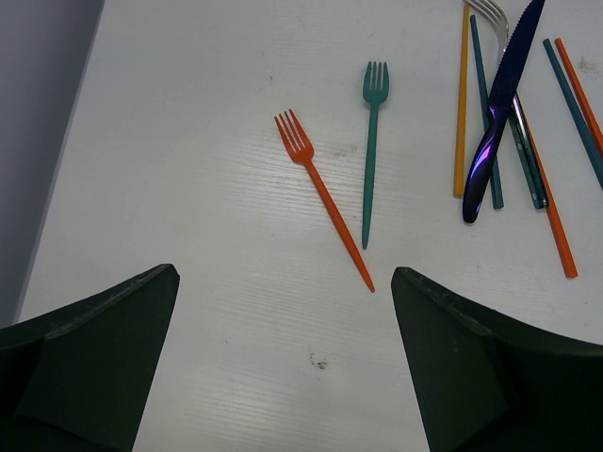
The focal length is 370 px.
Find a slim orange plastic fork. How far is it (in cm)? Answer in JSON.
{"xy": [296, 141], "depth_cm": 33.6}
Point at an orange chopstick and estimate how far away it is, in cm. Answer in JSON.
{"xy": [578, 91], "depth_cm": 32.0}
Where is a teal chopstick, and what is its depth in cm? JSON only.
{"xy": [589, 143], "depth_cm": 31.2}
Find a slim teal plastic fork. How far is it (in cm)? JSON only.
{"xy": [375, 89], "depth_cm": 32.8}
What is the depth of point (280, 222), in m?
0.33
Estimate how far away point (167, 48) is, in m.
0.37
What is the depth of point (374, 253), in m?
0.32
